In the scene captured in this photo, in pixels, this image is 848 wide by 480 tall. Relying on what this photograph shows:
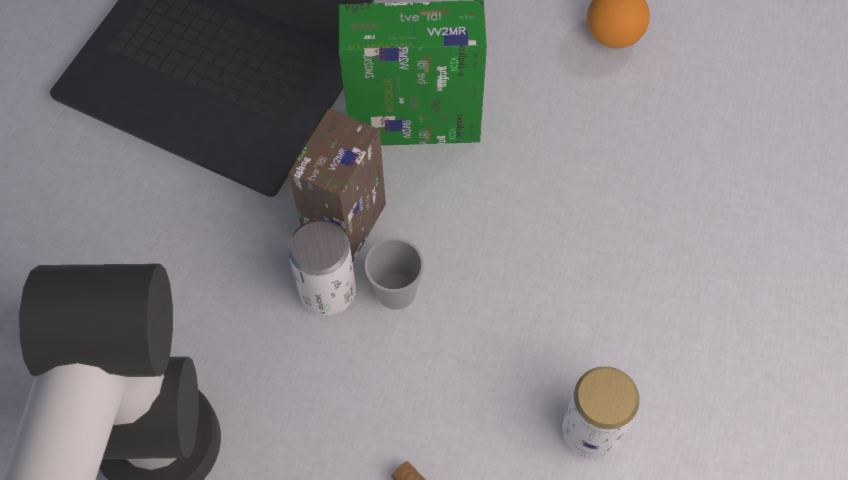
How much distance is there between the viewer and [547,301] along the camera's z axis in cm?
131.7

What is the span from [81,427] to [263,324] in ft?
1.112

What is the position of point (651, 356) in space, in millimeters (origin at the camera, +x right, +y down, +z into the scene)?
(257, 132, 1286)

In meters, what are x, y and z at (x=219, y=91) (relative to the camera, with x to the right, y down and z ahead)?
(-0.257, -0.187, 1.431)

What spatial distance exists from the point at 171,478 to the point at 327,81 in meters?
0.531

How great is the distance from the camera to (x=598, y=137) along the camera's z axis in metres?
1.412

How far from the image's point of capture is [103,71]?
144.6 centimetres

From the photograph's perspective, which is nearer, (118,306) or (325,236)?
(118,306)

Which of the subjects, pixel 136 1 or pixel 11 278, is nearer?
pixel 11 278

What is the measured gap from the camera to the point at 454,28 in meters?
1.235

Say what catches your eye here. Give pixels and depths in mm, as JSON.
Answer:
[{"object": "box", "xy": [341, 177], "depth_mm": 1190}, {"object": "can", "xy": [322, 267], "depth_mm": 1204}]

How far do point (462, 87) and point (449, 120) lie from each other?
7.2cm

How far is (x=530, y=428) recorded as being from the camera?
1.251m

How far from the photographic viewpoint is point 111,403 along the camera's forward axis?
1013 millimetres

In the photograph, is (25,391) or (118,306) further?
(25,391)

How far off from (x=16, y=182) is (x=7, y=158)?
38 mm

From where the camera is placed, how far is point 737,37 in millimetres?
1475

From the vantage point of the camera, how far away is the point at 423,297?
1.320 m
